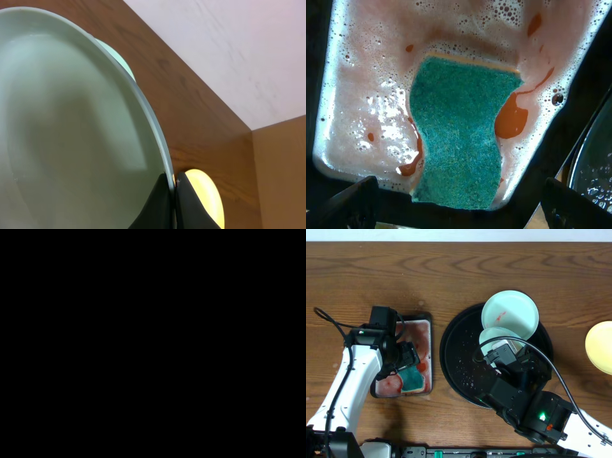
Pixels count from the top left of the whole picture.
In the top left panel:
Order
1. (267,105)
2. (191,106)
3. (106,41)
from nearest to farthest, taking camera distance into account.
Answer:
(106,41) < (191,106) < (267,105)

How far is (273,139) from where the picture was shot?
2.563ft

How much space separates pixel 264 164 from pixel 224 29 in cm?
52.7

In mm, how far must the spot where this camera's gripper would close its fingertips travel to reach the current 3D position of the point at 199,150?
479

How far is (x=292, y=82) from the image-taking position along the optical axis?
0.652 m

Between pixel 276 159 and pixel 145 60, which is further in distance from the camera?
pixel 276 159

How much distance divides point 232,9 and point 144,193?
1.796 ft

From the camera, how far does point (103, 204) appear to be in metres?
0.125

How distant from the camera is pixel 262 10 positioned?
49.9 cm

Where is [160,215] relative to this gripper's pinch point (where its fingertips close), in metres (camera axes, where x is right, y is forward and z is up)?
(-0.004, -0.035, 0.005)

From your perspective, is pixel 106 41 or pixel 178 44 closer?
pixel 106 41

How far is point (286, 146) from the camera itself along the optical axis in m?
0.733

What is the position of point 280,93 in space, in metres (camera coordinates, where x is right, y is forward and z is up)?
(0.449, 0.693, 0.073)

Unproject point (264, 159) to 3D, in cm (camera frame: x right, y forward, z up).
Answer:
(42.9, 76.6, -17.6)

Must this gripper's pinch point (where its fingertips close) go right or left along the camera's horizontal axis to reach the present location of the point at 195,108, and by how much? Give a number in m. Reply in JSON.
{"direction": "right", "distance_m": 0.122}

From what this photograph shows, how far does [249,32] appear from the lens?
547mm

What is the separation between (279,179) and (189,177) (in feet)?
1.388

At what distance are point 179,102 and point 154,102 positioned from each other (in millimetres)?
99

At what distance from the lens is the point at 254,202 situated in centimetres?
67.7

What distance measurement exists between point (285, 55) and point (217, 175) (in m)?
0.406

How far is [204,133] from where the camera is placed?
60.3 centimetres

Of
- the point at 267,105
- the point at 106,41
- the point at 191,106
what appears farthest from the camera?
the point at 267,105

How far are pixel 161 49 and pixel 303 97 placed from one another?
530mm

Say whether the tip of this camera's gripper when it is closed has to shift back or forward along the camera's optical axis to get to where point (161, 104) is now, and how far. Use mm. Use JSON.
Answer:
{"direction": "forward", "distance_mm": 414}

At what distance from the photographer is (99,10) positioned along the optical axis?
46.7cm

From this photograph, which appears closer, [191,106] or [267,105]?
[191,106]

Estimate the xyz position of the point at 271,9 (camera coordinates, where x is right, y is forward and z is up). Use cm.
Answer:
(29.6, 49.2, 26.4)
